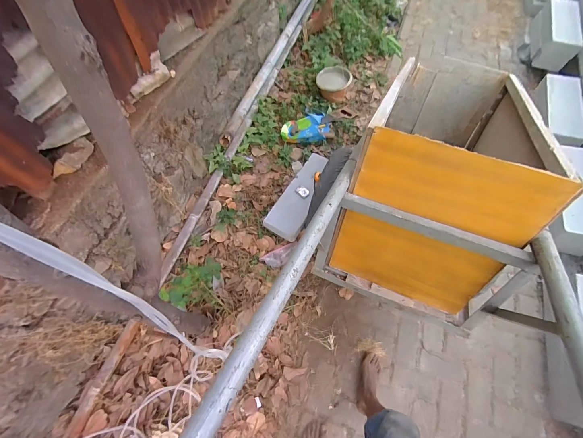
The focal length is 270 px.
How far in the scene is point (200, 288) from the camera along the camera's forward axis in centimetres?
118.8

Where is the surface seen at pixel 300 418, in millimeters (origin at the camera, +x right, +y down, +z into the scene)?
(40, 840, 1161)

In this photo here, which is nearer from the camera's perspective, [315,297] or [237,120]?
[315,297]

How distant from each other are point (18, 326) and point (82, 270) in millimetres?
874

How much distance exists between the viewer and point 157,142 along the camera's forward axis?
4.053 ft

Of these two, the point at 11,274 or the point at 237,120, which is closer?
the point at 11,274

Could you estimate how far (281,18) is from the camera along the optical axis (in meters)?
1.985

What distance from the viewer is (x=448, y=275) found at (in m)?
0.814

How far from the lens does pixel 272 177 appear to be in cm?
169.5

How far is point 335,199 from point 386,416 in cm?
61.2

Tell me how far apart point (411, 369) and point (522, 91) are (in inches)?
47.76

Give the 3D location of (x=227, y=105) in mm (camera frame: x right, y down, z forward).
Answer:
(-386, -679, 1653)

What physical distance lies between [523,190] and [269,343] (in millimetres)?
1118

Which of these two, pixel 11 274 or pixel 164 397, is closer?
pixel 11 274

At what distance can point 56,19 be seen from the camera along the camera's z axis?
28.2 centimetres

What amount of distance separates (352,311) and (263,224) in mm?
649

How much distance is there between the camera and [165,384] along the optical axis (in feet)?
3.891

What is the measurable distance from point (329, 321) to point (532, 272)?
85.4 centimetres

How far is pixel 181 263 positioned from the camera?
139.8 cm

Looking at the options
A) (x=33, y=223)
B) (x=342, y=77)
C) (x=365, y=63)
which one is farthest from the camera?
(x=365, y=63)

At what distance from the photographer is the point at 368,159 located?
2.407ft

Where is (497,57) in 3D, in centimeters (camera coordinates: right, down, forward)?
(161.2, -126.5, 215.5)

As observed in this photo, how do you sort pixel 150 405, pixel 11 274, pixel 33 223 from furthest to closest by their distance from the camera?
1. pixel 150 405
2. pixel 33 223
3. pixel 11 274
